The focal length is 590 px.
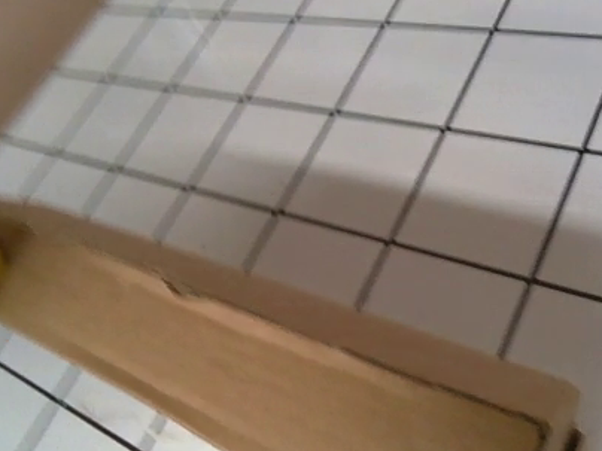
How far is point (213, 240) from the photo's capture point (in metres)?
0.47

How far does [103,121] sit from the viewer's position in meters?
0.63

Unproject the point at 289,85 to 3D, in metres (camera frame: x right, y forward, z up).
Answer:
(-0.009, 0.535, 0.123)

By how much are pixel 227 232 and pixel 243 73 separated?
0.18 meters

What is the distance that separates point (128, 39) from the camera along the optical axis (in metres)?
0.69

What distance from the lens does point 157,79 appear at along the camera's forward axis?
24.66 inches

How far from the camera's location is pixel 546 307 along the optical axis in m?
0.34

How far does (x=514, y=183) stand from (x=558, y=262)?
0.07 m

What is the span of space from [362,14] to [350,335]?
41.9 cm

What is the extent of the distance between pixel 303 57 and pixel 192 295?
36.1 cm

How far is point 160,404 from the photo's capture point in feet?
0.71

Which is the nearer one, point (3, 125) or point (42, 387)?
point (42, 387)

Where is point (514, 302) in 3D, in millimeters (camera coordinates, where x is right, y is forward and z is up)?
(129, 345, -47)

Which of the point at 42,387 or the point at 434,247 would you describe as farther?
the point at 42,387

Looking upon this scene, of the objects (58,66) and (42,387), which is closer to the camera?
(42,387)

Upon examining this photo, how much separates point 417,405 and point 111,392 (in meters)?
0.32

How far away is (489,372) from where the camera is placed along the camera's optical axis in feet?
0.56

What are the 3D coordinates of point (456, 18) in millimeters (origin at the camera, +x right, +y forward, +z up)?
(129, 493, 171)

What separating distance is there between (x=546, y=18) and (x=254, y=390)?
1.272ft

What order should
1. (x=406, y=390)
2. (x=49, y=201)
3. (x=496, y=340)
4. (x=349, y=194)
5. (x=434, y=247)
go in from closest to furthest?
(x=406, y=390), (x=496, y=340), (x=434, y=247), (x=349, y=194), (x=49, y=201)

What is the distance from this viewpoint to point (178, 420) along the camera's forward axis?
0.21 metres

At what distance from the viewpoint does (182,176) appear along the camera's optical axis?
0.53 metres

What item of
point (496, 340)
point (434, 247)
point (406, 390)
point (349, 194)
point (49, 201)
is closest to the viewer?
point (406, 390)
